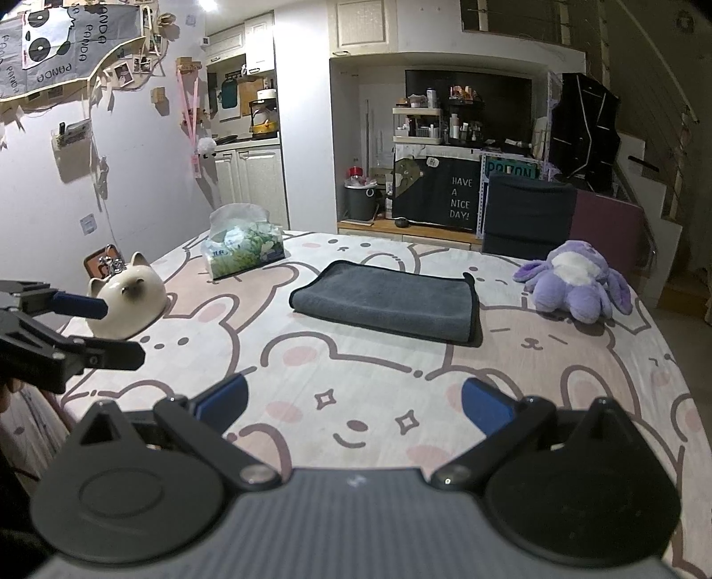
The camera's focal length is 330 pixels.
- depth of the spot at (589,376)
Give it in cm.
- I'd estimate 38.4 cm.
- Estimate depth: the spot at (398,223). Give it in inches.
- 92.2 in from the camera.
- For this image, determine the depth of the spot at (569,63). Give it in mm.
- It's 1262 mm away.
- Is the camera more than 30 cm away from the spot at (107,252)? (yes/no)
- Yes
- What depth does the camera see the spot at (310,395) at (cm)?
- That's 39.7 cm.
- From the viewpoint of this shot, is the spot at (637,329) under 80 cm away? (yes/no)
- Yes
